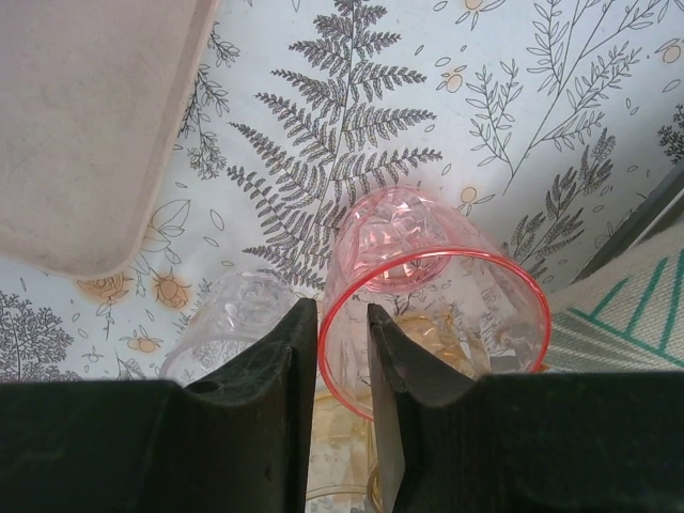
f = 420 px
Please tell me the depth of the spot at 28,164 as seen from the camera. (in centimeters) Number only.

19.9

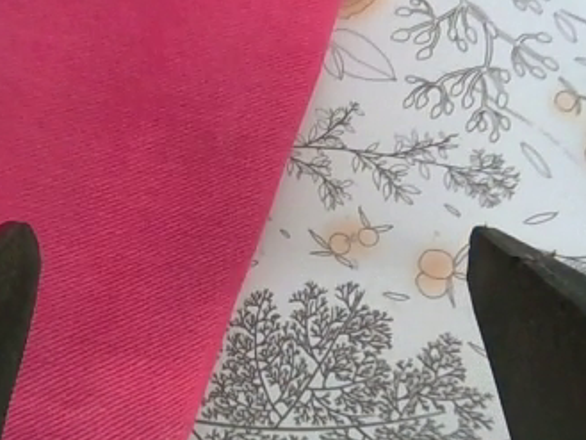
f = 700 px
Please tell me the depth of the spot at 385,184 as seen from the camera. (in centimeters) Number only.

22.2

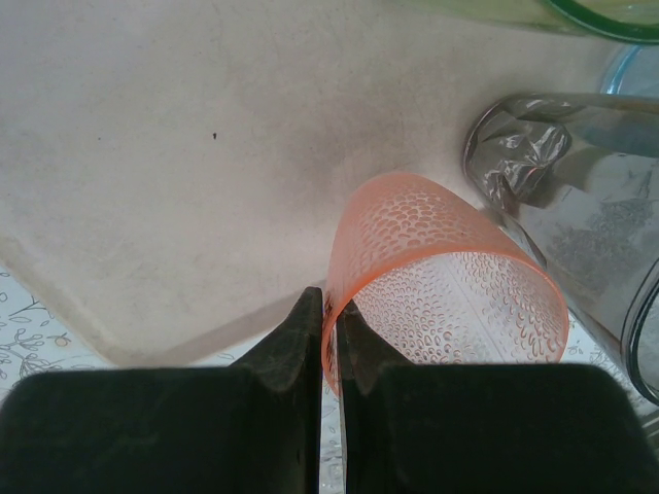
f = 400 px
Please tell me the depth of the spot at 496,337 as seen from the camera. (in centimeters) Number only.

15.3

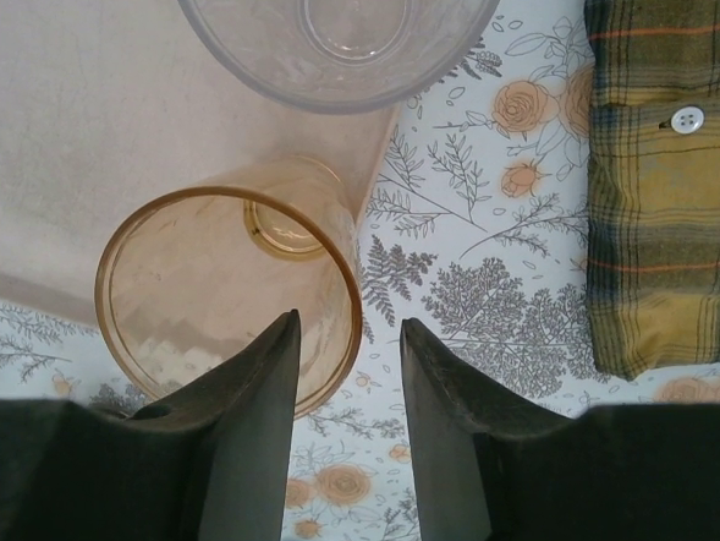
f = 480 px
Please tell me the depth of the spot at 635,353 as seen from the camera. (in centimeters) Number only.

28.2

